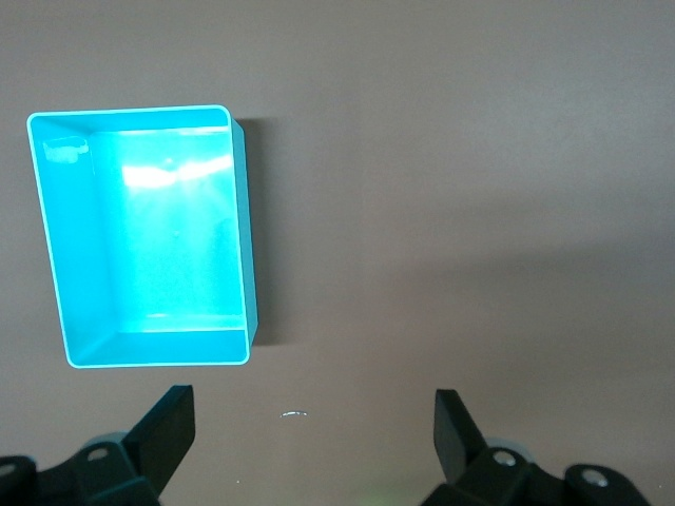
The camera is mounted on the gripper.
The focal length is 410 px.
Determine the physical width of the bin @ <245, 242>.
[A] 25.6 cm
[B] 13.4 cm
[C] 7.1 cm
[A] 25.6 cm
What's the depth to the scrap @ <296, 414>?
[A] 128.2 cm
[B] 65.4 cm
[B] 65.4 cm
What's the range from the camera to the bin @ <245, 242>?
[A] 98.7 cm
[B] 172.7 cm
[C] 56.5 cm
[C] 56.5 cm
